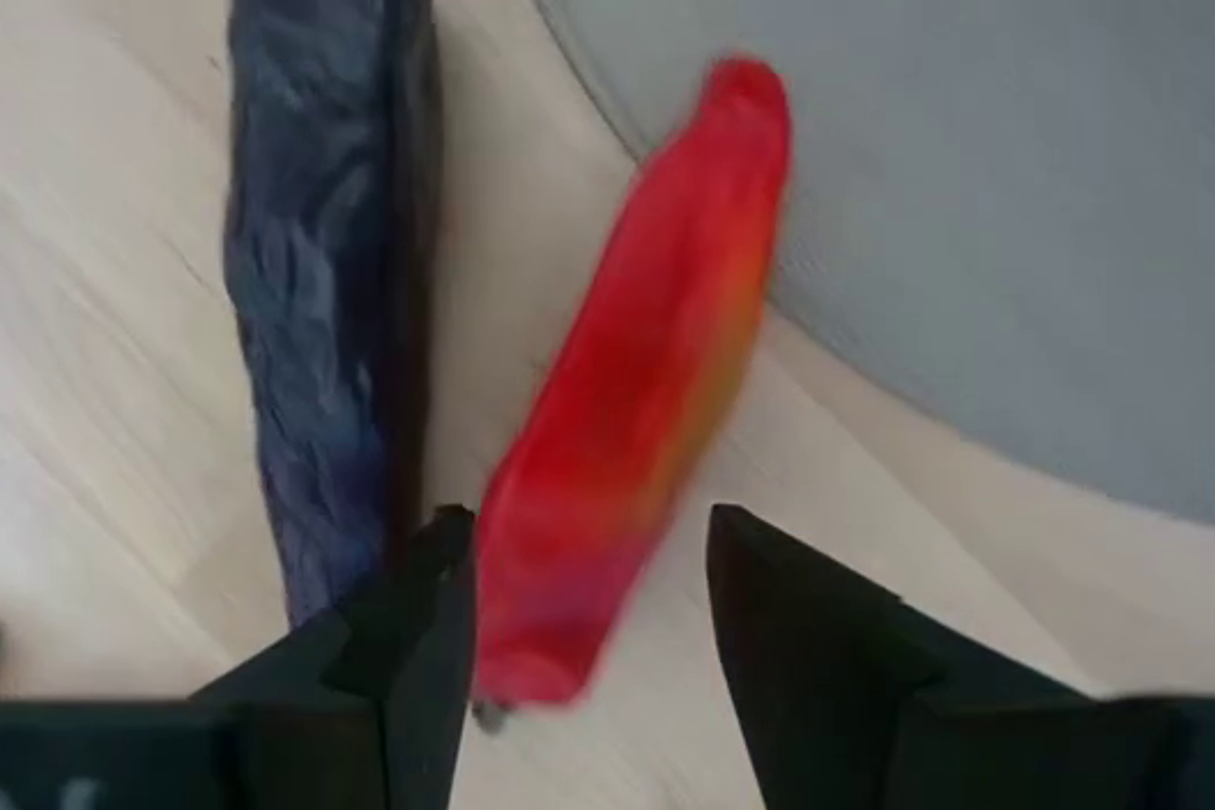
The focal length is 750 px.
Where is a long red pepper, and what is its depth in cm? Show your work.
Position in the image: (638, 392)
Endpoints: (489, 698), (782, 86)
Apparent size = √((782 - 489)² + (698 - 86)²) = 679 px
Physical size ≈ 11.8 cm
Distance from the camera = focal length × physical size / apparent size = 750 × 11.8 / 679 = 13.0 cm
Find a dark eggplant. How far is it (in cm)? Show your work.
Position in the image: (330, 302)
Endpoints: (236, 311), (427, 315)
Apparent size = √((427 - 236)² + (315 - 311)²) = 191 px
Physical size ≈ 3.5 cm
Distance from the camera = focal length × physical size / apparent size = 750 × 3.5 / 191 = 13.7 cm
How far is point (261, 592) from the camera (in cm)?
18.2
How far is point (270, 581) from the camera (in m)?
0.181
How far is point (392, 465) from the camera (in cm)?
14.6
